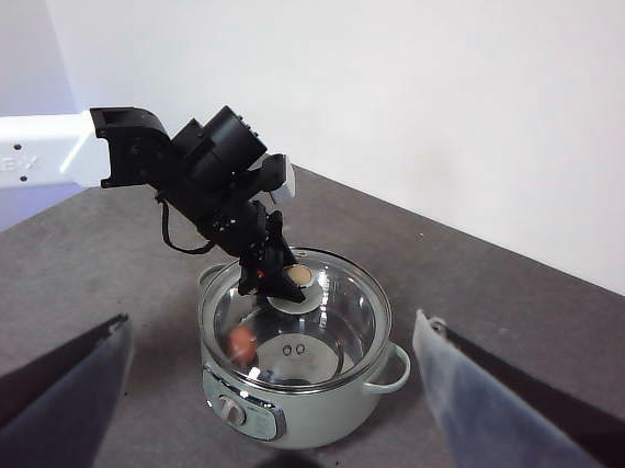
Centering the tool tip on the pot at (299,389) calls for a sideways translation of 0.019 meters right.
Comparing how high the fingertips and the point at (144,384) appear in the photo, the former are higher.
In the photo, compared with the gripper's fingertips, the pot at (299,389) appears lower.
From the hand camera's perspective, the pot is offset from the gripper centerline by 0.280 meters down.
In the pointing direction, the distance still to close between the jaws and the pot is 0.320 meters.
